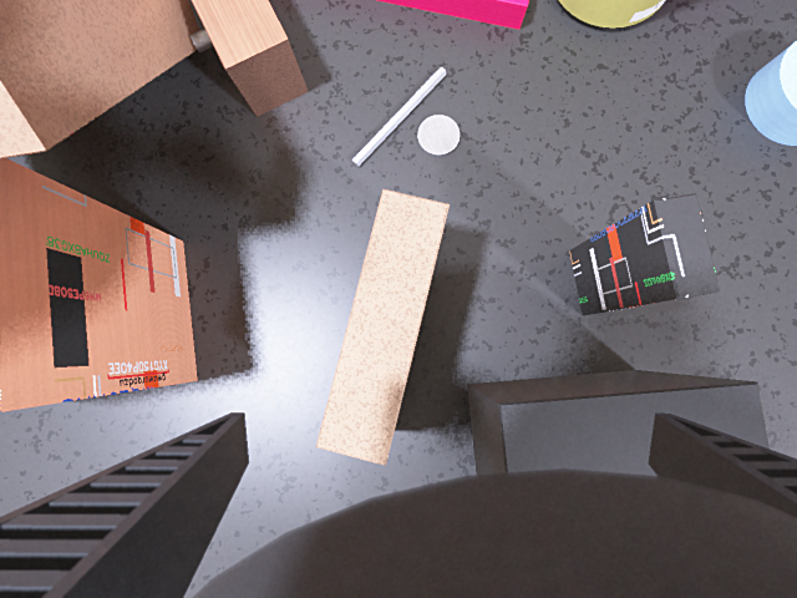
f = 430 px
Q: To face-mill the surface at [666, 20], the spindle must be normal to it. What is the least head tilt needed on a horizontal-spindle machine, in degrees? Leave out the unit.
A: 90
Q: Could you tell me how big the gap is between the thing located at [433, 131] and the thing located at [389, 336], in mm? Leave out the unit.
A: 52
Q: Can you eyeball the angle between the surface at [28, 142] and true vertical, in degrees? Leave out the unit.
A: 44
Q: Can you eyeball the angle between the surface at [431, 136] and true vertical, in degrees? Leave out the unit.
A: 90
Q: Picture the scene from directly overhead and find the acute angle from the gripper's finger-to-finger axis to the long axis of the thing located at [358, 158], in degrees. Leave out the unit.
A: 48
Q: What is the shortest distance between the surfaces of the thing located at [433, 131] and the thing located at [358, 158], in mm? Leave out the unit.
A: 9
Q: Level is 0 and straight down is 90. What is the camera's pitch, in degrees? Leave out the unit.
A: 83
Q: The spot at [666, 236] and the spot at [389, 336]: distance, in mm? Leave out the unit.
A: 111
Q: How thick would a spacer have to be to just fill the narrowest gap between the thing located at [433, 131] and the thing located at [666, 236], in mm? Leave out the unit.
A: 90
